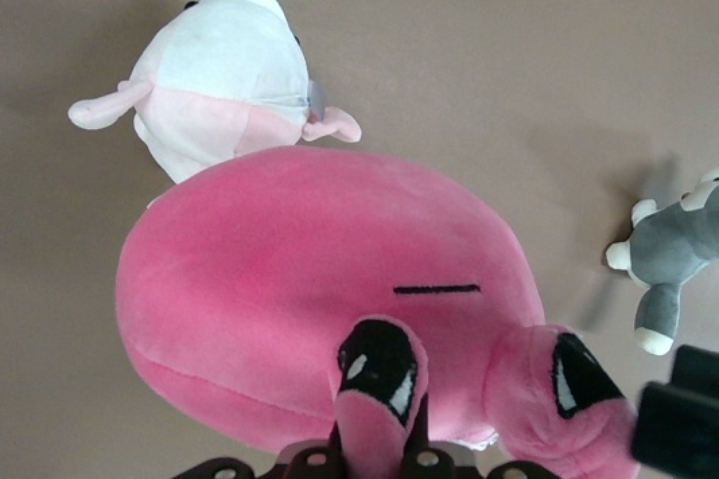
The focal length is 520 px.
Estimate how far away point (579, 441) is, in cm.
14.9
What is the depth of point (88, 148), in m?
0.405
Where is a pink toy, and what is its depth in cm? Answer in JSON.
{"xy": [307, 288], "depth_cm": 17.4}
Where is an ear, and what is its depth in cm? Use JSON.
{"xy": [88, 113], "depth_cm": 27.7}
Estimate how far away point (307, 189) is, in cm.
18.8
